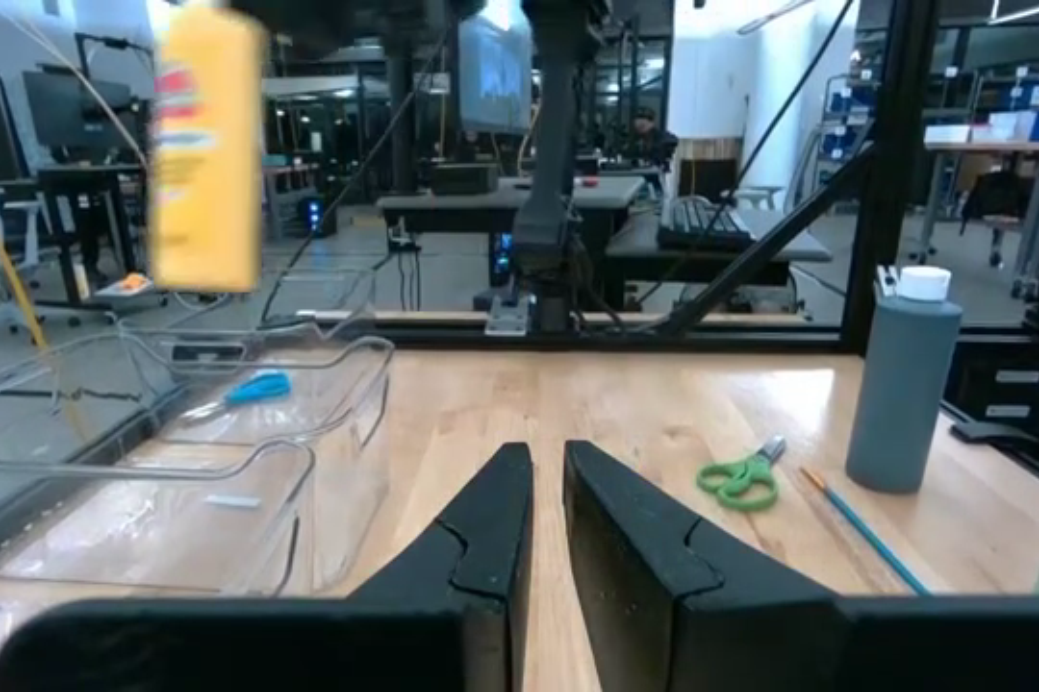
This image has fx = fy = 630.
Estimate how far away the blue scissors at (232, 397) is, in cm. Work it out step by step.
True size ≈ 10.1 cm
Opposite edges: (186, 412), (286, 380)
Apparent size = sqrt((286 - 186)^2 + (412 - 380)^2) = 105 px
Distance = focal length * true size / apparent size = 630 * 10.1 / 105 = 60.6 cm
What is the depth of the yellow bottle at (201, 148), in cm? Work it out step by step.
True size ≈ 4.9 cm
Opposite edges: (154, 147), (258, 150)
Apparent size = sqrt((258 - 154)^2 + (150 - 147)^2) = 104 px
Distance = focal length * true size / apparent size = 630 * 4.9 / 104 = 29.7 cm
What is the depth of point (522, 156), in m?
1.368
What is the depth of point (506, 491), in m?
0.084
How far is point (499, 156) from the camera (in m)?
1.290
